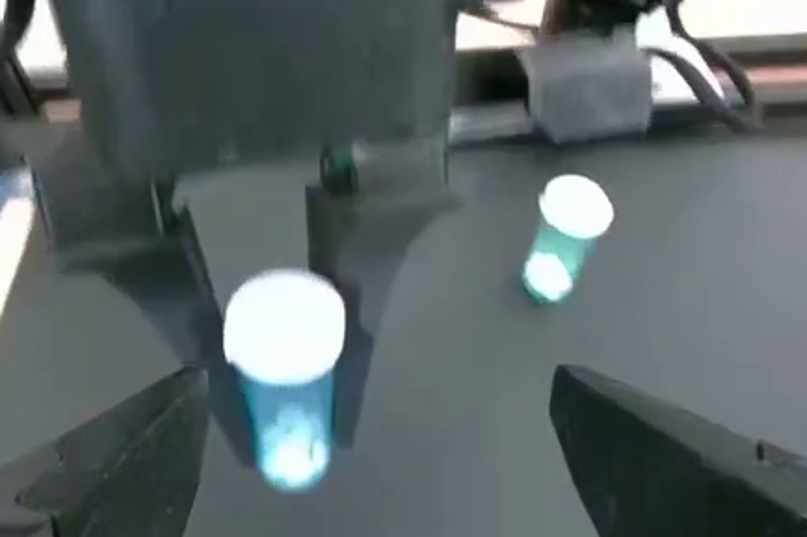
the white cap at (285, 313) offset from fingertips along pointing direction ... 2.2cm
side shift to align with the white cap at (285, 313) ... Left: 1.9cm
